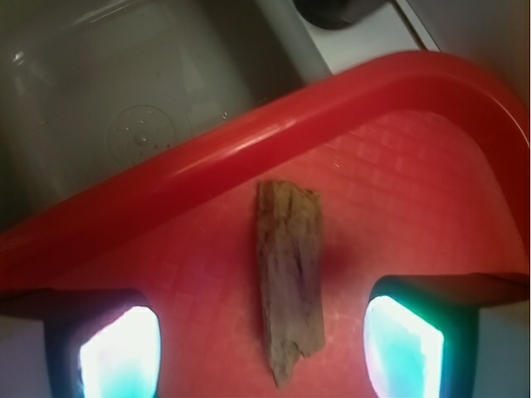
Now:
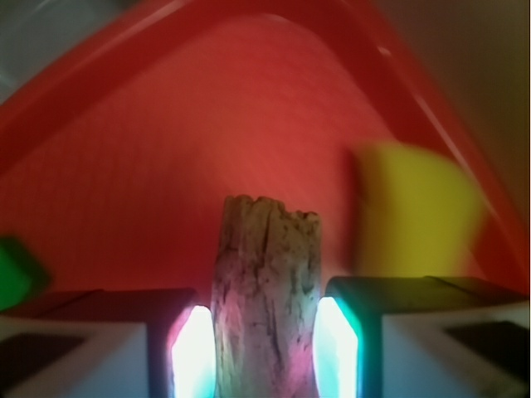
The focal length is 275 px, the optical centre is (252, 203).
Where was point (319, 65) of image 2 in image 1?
[479, 182]
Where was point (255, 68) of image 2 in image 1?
[422, 175]
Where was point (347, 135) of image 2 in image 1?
[495, 257]
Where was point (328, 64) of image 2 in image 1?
[487, 181]
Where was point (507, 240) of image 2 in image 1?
out of view
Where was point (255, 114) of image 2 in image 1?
[419, 226]
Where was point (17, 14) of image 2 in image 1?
[141, 41]
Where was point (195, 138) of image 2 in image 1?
[356, 243]
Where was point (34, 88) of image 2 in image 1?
[189, 162]
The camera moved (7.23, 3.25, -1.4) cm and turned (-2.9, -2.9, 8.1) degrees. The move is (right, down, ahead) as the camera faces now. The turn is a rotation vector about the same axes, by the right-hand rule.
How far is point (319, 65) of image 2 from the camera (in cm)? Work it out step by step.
Same point in image 1: (479, 182)
Lens distortion: too large to triangulate
Depth by eye ~ 12.1 cm
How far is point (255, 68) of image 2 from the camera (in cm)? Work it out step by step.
Same point in image 1: (422, 175)
Lens distortion: too large to triangulate
Depth by eye ~ 12.0 cm
